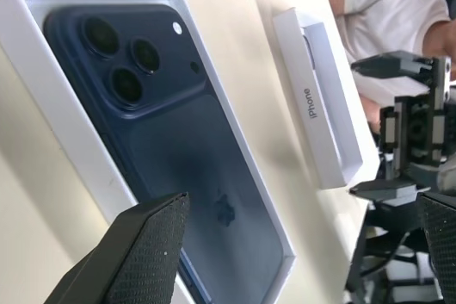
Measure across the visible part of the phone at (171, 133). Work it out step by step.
True span ≈ 16.3 cm
Endpoints: (101, 5), (263, 298)
Span in the image = sqrt((263 - 101)^2 + (298 - 5)^2) = 335 px
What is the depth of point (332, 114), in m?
0.423
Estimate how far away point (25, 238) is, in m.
0.105
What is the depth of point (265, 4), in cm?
31.8
